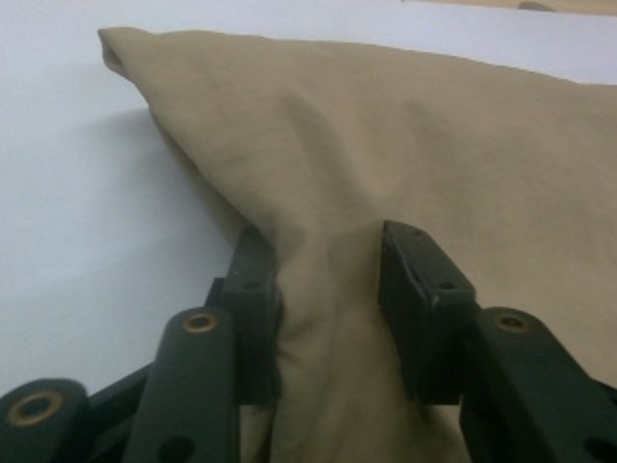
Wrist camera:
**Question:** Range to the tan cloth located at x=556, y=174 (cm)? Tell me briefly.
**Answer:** 10.9 centimeters.

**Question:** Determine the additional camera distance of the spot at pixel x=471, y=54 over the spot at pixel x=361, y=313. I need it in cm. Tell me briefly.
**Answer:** Approximately 11.3 centimeters.

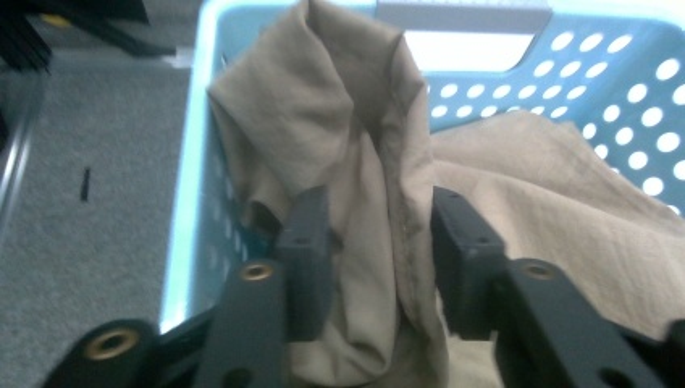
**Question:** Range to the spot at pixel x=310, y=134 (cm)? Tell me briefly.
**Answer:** 9.5 centimeters.

